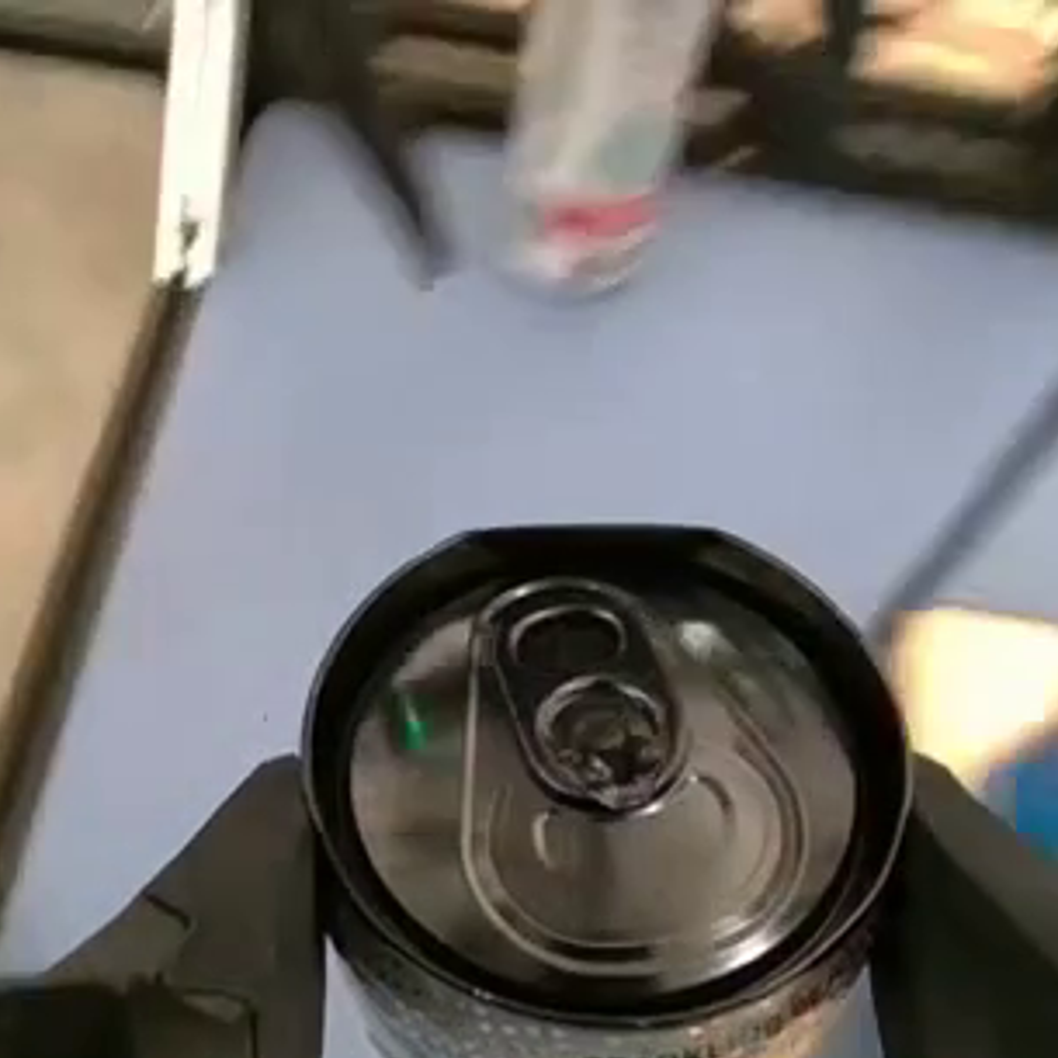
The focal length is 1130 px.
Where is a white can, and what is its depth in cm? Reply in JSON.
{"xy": [615, 50], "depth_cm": 34.4}
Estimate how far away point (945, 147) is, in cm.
49.8
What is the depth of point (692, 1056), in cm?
9.1
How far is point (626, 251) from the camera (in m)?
0.428
